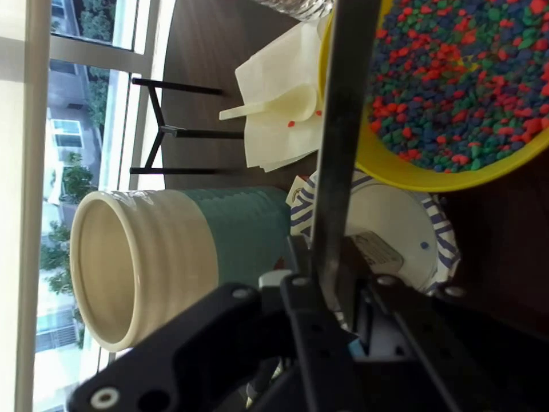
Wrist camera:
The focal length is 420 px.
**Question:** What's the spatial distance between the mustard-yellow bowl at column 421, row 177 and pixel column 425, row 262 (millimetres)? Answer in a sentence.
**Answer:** The mustard-yellow bowl at column 421, row 177 and pixel column 425, row 262 sit about 78 millimetres from each other.

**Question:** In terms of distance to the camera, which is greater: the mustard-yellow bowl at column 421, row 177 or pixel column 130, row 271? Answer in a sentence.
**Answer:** Of the mustard-yellow bowl at column 421, row 177 and pixel column 130, row 271, the camera is farther from pixel column 130, row 271.

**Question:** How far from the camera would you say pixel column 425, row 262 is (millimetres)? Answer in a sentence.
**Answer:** Measured from the camera, pixel column 425, row 262 is 329 millimetres away.

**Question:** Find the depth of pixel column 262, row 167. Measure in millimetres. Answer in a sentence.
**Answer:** The distance between the lens and pixel column 262, row 167 is 447 millimetres.

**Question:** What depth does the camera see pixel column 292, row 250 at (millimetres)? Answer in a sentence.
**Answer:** Seen from the camera, pixel column 292, row 250 lies at a depth of 156 millimetres.

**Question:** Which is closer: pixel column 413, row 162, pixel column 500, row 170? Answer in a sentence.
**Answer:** Measured from the camera, the closer of pixel column 413, row 162 and pixel column 500, row 170 is pixel column 500, row 170.

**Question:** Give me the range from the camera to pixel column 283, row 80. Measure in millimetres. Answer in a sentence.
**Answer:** Measured from the camera, pixel column 283, row 80 is 423 millimetres away.

